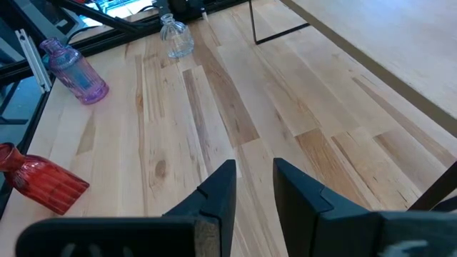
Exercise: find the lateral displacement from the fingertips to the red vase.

left 26 cm

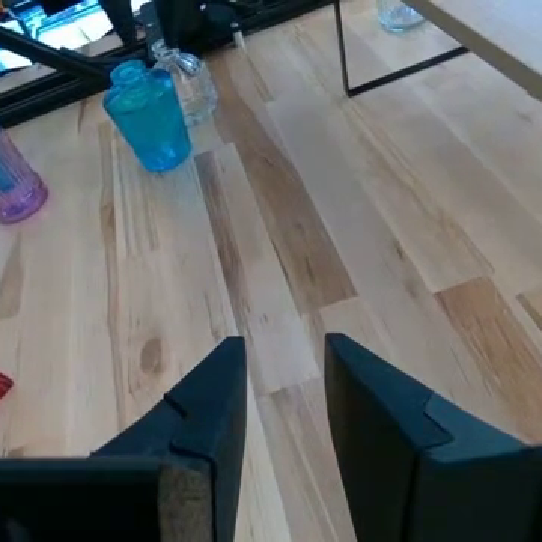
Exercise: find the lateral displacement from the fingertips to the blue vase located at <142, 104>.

left 10 cm

